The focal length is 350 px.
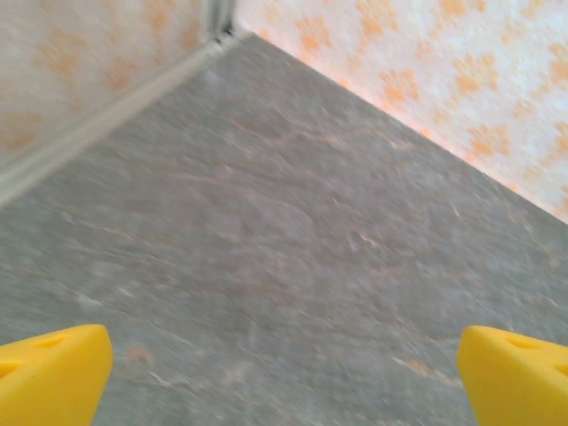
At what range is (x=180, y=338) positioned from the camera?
0.275 m

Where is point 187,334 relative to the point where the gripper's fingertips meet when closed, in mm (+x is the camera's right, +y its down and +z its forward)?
(-75, 61, 184)

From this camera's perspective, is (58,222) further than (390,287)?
No

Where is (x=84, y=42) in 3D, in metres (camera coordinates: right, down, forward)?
(-0.207, -0.182, 0.367)

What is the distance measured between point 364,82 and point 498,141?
0.197 metres

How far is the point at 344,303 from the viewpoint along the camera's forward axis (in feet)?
1.074

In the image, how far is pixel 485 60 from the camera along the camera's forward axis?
0.409 metres

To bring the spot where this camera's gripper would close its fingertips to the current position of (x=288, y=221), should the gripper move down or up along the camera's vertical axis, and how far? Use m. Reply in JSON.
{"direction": "up", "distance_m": 0.027}

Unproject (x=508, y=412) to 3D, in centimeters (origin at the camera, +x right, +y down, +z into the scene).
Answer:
(5.0, 4.3, 7.5)

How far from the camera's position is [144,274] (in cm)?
29.3

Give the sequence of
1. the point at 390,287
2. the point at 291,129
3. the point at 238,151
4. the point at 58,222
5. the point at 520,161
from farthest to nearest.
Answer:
1. the point at 520,161
2. the point at 291,129
3. the point at 238,151
4. the point at 390,287
5. the point at 58,222

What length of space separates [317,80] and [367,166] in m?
0.159

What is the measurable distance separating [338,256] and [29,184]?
0.294m

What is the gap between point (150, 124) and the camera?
378 mm

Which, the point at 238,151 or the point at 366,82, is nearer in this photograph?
the point at 238,151

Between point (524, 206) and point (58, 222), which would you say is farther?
point (524, 206)

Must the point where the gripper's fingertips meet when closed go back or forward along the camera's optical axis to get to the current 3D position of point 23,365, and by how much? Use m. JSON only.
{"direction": "back", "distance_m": 0.025}

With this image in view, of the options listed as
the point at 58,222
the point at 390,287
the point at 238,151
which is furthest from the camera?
the point at 238,151

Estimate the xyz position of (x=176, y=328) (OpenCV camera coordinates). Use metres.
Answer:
(-0.083, 0.092, 0.277)

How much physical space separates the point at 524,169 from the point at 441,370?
0.311m

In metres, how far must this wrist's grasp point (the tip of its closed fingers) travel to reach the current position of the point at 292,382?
0.212

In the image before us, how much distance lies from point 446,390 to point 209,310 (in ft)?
0.731

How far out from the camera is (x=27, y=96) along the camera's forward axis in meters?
0.346

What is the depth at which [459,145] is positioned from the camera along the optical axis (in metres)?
0.489

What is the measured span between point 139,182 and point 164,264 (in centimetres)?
9.0

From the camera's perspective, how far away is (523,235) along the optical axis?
0.441 meters

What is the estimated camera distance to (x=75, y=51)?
363mm
